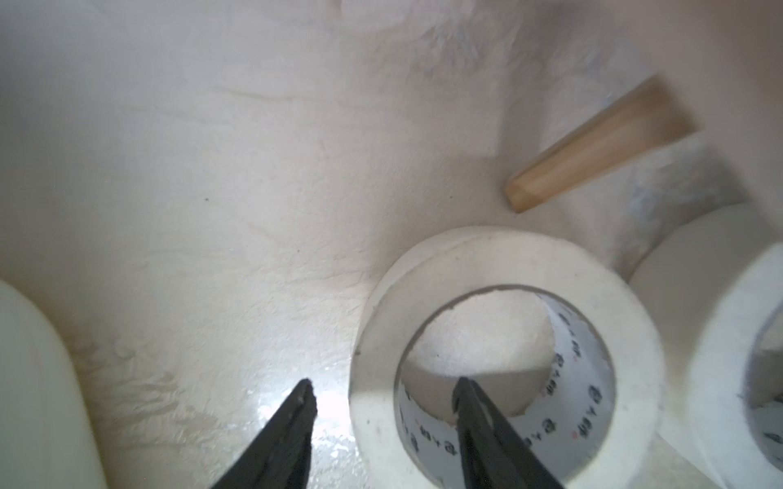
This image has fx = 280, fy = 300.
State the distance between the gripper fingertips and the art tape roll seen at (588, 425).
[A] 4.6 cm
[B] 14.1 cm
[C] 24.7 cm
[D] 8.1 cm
D
